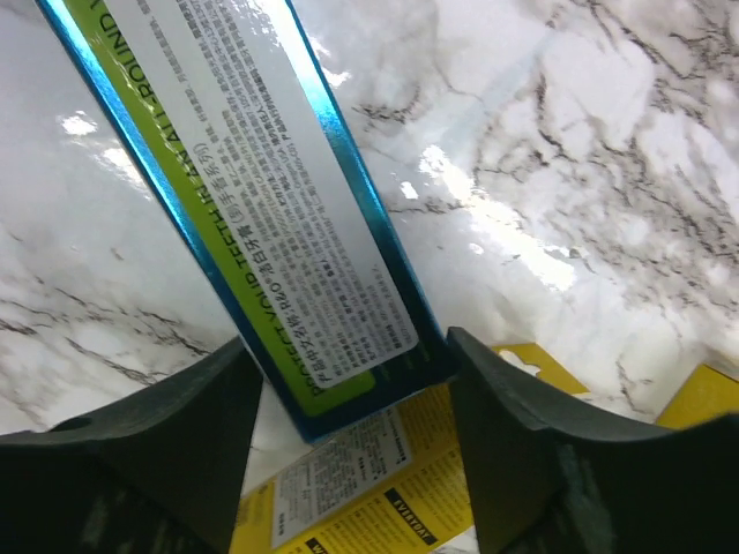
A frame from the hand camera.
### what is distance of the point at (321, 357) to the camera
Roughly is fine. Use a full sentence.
The z-distance from the camera to the point at (321, 357) is 12 centimeters.

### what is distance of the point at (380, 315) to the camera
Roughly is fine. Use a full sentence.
The z-distance from the camera to the point at (380, 315) is 12 centimeters.

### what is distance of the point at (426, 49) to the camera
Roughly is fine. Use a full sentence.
The z-distance from the camera to the point at (426, 49) is 14 centimeters.

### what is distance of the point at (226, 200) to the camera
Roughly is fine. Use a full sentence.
The z-distance from the camera to the point at (226, 200) is 10 centimeters.

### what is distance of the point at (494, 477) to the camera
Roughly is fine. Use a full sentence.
The z-distance from the camera to the point at (494, 477) is 9 centimeters.

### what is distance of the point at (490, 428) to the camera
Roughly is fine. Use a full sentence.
The z-distance from the camera to the point at (490, 428) is 10 centimeters.

